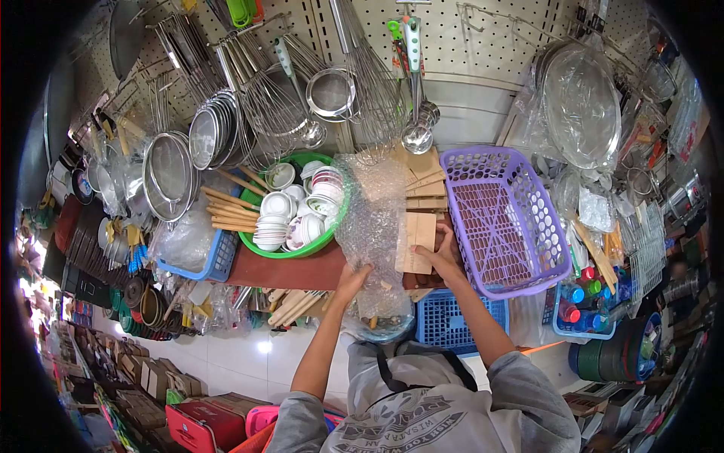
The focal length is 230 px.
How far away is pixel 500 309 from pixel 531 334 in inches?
8.02

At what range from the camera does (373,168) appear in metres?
0.562

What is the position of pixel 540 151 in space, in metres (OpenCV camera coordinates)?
(0.373, -0.171, 0.391)

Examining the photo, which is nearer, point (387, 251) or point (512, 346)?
point (512, 346)

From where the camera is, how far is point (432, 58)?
0.398 metres

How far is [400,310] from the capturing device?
924 mm

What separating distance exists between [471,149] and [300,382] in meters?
0.773

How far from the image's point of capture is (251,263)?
67.8 cm

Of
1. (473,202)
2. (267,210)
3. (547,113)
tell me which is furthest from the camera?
(473,202)

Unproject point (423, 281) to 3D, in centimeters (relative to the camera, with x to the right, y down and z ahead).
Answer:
(14.3, 14.5, 61.2)

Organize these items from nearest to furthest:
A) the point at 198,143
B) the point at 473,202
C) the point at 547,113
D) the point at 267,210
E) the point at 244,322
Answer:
the point at 547,113
the point at 198,143
the point at 267,210
the point at 473,202
the point at 244,322

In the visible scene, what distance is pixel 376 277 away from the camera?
547mm

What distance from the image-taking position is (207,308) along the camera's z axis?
885 millimetres

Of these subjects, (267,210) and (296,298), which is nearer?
(267,210)

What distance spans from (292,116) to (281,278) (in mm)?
465

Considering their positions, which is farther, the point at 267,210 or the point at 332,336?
the point at 267,210

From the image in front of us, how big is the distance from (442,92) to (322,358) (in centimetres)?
71.1

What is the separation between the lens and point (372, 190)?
55.6 cm

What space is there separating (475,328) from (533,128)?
0.439 meters

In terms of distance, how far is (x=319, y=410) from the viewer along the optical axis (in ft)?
1.049

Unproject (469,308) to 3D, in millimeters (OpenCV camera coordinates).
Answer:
(200, 162, 423)

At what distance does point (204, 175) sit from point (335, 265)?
580 millimetres

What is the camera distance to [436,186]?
1.851ft
